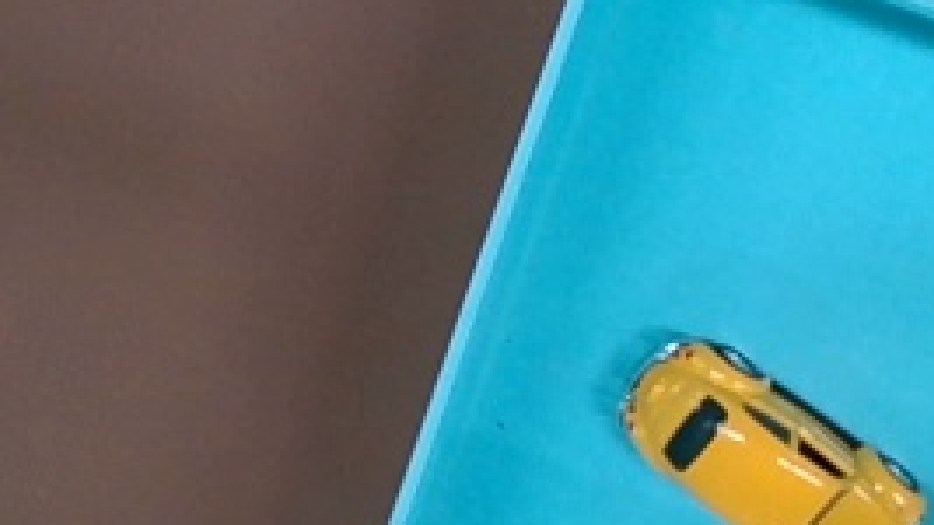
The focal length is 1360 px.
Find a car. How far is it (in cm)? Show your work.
Location: (739, 442)
Edge pixels: (728, 520), (810, 402)
Apparent span = sqrt((810 - 728)^2 + (520 - 402)^2) = 144 px
Real span: about 4.9 cm
Distance = focal length * real span / apparent span = 1360 * 4.9 / 144 = 46.3 cm
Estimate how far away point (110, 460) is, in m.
0.503
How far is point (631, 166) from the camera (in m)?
0.451
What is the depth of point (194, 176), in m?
0.467
